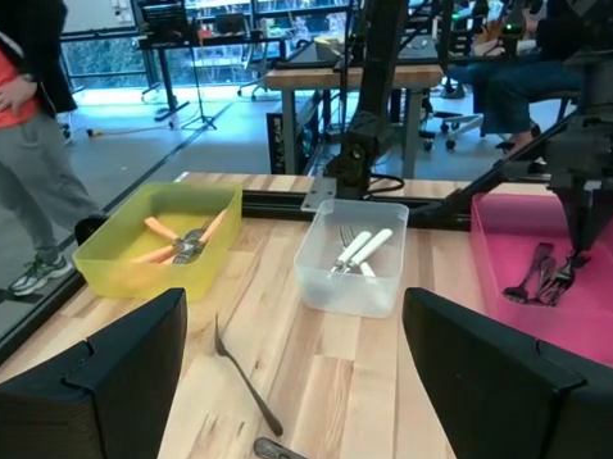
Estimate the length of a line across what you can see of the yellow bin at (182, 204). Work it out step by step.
True size ≈ 21.4 cm
Edges: (89, 239), (233, 243)
Apparent size = √((233 − 89)² + (243 − 239)²) = 144 px
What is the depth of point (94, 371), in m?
0.064
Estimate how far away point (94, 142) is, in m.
4.003
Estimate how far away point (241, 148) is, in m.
3.510
